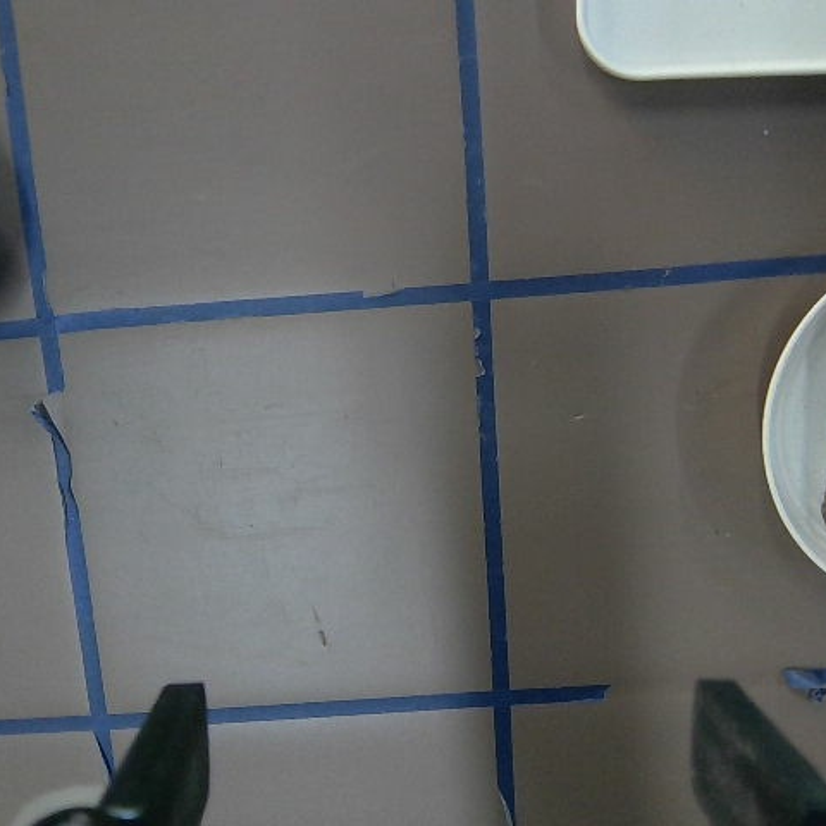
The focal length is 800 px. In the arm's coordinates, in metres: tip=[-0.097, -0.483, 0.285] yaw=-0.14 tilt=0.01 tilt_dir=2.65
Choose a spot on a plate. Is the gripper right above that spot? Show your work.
Plate: at (799, 431)
Spot straight below the gripper: (413, 460)
Offset right in the picture ≈ 0.212 m
Offset up in the picture ≈ 0.015 m
Picture right, in the arm's axes = (cos(yaw), sin(yaw)) = (cos(-0.14), sin(-0.14)) = (0.990, -0.140)
Picture up, in the arm's axes = (-sin(yaw), cos(yaw)) = (0.140, 0.990)
Move = offset right × picture right + offset up × picture up = 0.212 × (0.990, -0.140) + 0.015 × (0.140, 0.990) = (0.212, -0.015) m
Goal = tip + move = (-0.097, -0.483) + (0.212, -0.015) = (0.115, -0.498) m
Distance to move = √(0.212² + (-0.015)²) = 0.213 m
Lined up (within 0.02 m)? 0.213 ≥ 0.02, so no
